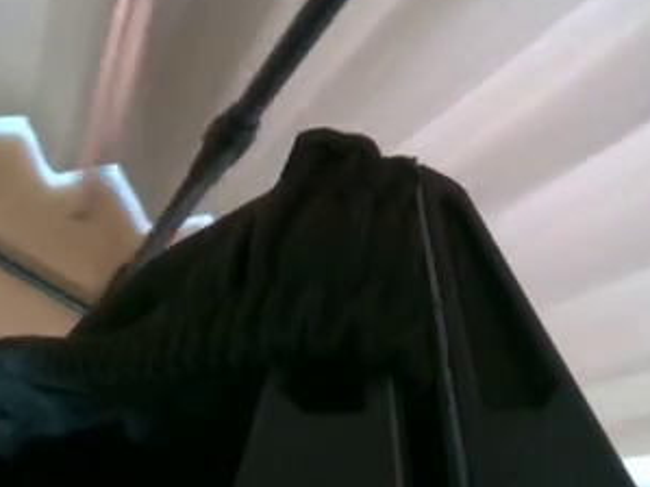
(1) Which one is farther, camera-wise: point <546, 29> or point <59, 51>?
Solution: point <59, 51>
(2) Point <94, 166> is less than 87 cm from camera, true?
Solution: Nope
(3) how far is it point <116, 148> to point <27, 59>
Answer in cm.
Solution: 20.0
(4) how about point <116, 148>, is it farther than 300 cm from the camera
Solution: Nope
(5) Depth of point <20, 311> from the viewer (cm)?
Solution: 112.7
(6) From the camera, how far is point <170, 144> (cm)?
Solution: 113.0
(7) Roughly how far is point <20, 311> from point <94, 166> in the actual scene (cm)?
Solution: 28.9
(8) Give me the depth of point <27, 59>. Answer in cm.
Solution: 107.9
